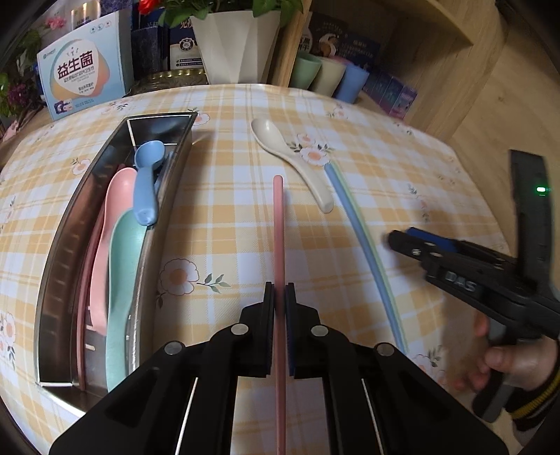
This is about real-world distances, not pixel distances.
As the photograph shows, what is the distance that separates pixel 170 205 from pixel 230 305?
0.099 m

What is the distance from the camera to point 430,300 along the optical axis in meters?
0.180

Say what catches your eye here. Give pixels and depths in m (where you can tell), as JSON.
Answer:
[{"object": "green spoon", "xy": [123, 280], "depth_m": 0.119}, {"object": "pink chopstick", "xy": [278, 228], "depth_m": 0.153}, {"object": "blue spoon", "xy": [145, 189], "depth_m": 0.125}, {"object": "long steel tray", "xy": [61, 252]}, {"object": "white plant pot", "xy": [231, 46]}, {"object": "cream spoon", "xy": [291, 154], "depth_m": 0.227}]

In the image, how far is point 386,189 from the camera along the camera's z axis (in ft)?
0.844

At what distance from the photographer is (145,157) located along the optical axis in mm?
190

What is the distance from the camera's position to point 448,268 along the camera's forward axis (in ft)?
0.335

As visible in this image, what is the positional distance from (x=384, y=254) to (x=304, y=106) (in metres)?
0.281

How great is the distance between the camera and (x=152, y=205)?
120 millimetres

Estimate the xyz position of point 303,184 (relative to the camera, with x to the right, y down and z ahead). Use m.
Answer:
(0.027, -0.051, 0.225)

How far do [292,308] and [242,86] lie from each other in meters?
0.390

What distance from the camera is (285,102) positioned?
32.1cm

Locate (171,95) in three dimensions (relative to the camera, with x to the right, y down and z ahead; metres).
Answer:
(-0.193, -0.247, 0.295)

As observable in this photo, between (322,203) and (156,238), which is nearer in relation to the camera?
(156,238)

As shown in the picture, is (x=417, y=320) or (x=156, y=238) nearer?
(x=156, y=238)

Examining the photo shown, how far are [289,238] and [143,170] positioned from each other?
13.5 cm

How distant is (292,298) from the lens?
0.101 metres

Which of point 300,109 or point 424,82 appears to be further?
point 424,82

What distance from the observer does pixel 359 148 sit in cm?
29.9
